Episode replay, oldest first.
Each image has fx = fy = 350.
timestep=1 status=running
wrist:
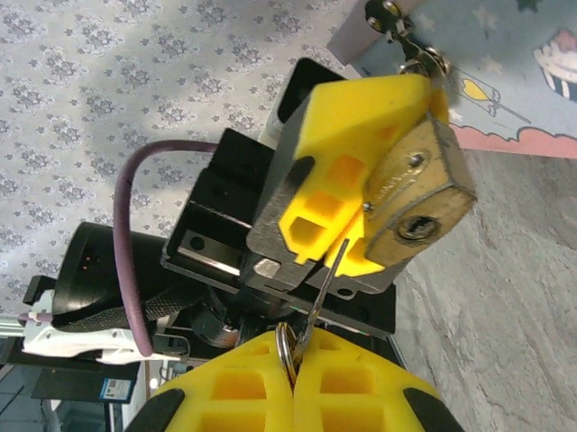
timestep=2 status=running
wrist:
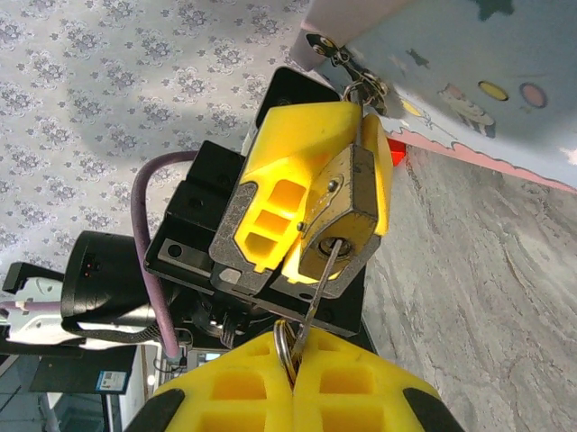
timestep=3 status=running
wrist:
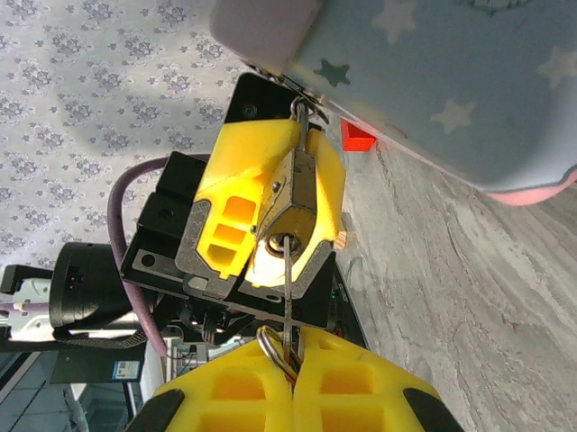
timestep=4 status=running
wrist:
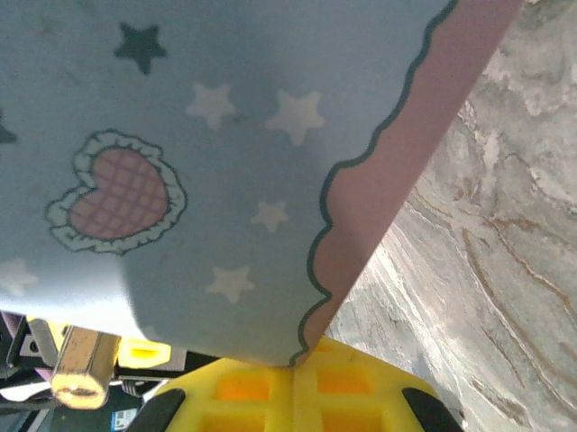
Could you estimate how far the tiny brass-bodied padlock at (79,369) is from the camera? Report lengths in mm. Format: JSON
{"answer_mm": 87}
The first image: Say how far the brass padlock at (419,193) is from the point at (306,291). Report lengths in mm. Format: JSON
{"answer_mm": 74}
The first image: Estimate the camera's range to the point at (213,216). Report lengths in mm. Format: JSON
{"answer_mm": 145}
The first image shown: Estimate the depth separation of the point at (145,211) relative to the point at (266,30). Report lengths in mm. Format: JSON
{"answer_mm": 102}
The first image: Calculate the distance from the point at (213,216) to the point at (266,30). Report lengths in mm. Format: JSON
{"answer_mm": 567}
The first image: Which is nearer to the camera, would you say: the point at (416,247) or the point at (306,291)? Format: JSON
{"answer": "point at (416,247)"}
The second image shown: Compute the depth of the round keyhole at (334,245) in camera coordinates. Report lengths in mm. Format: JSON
{"answer_mm": 88}
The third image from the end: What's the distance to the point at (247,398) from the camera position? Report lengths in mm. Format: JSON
{"answer_mm": 72}
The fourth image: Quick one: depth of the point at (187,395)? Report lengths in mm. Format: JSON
{"answer_mm": 62}
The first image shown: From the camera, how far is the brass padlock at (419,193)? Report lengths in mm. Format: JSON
{"answer_mm": 75}
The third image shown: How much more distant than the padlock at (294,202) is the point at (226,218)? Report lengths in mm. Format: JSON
{"answer_mm": 31}
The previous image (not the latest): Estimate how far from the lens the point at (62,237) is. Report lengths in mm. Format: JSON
{"answer_mm": 784}
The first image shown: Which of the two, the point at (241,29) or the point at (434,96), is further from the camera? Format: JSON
{"answer": "point at (241,29)"}
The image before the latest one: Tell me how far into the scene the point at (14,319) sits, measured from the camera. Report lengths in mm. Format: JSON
{"answer_mm": 341}
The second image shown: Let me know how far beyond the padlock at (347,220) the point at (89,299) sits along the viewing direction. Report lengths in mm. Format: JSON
{"answer_mm": 113}
